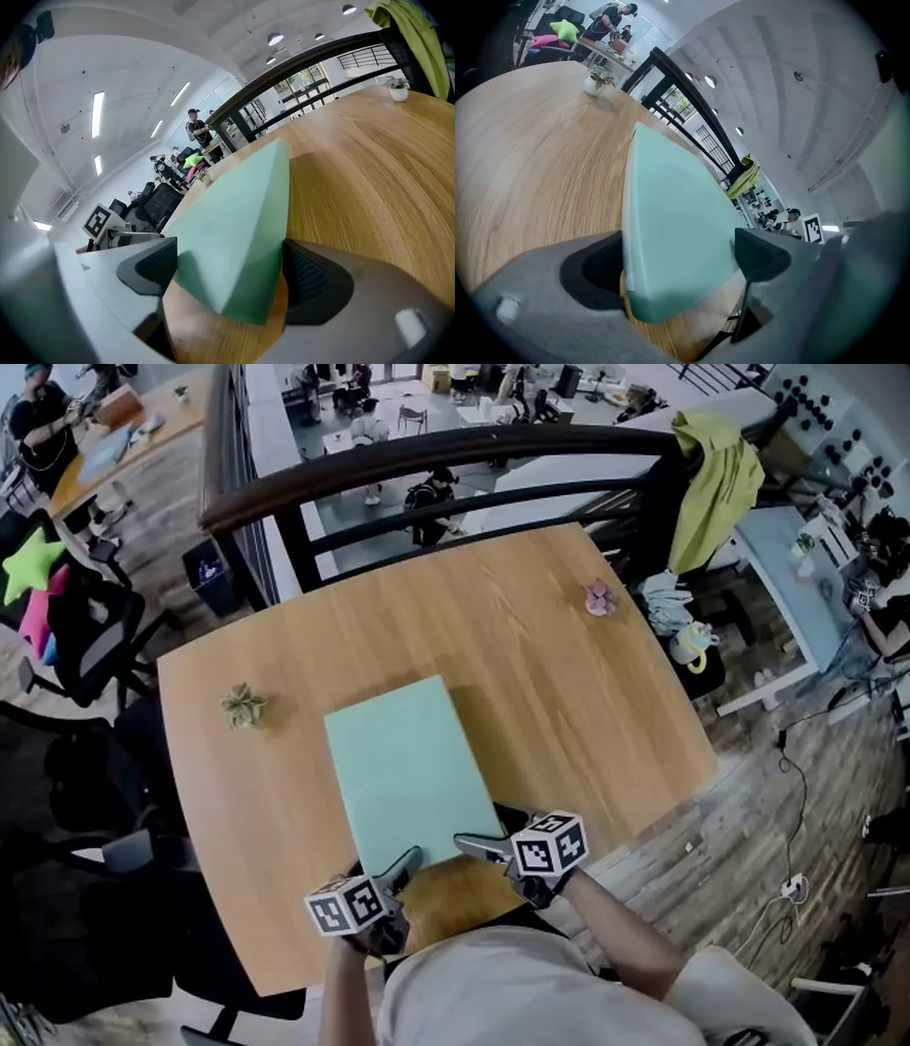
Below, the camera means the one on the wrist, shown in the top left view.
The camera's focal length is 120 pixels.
<question>Need the camera-distance difference: point [294, 112] minus point [290, 195]. Use m. Digits only.</question>
<answer>0.32</answer>
<question>Let me know the depth of point [206, 104]. Use m. Digits only.</question>
<answer>4.54</answer>
<question>Depth of point [201, 79] minus depth of point [205, 165] in m? Digits only.</question>
<answer>2.01</answer>
<question>Tell me the distance from the camera to point [138, 236]. Use m. Digits only.</question>
<answer>0.13</answer>
<question>Is the camera more than 10 m away from point [303, 98]? Return a boolean.</question>
<answer>false</answer>
